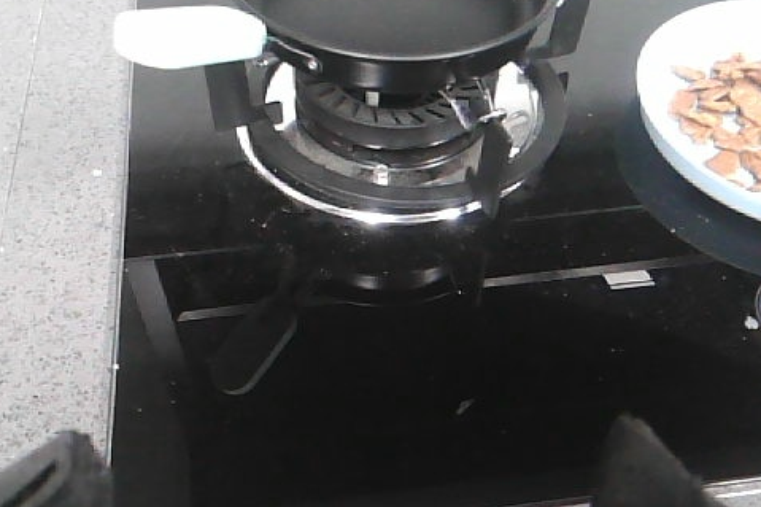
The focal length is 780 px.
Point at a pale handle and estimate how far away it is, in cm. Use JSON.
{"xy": [191, 35], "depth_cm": 29.0}
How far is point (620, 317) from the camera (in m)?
0.36
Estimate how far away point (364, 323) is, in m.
0.35
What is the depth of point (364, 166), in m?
0.39
